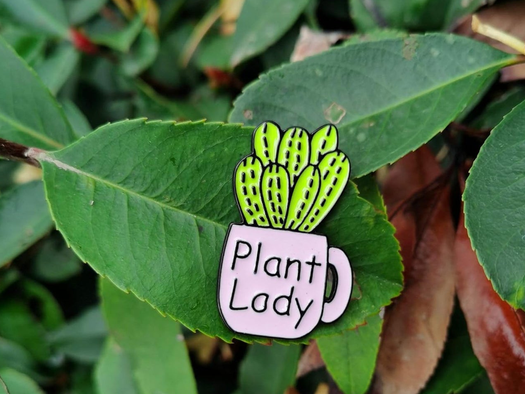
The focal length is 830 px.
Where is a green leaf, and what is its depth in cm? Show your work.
Position in the image: (189, 218)
Edge pixels: (46, 177), (399, 275)
Span in the image = √((399 - 46)² + (275 - 177)²) = 366 px
Real span ≈ 5.1 cm
Distance = focal length · real span / span in the image = 830 · 5.1 / 366 = 11.6 cm
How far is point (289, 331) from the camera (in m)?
0.12
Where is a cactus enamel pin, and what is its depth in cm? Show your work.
Position in the image: (285, 236)
Edge pixels: (274, 337), (297, 127)
Span in the image = √((297 - 274)² + (337 - 127)²) = 211 px
Real span ≈ 3.0 cm
Distance = focal length · real span / span in the image = 830 · 3.0 / 211 = 11.8 cm
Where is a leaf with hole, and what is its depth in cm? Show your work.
Position in the image: (375, 93)
Edge pixels: (229, 117), (509, 59)
Span in the image = √((509 - 229)² + (117 - 59)²) = 286 px
Real span ≈ 4.2 cm
Distance = focal length · real span / span in the image = 830 · 4.2 / 286 = 12.2 cm
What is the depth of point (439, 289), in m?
0.13
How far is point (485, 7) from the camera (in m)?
0.14
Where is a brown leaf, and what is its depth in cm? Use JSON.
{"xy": [421, 283], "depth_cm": 12.9}
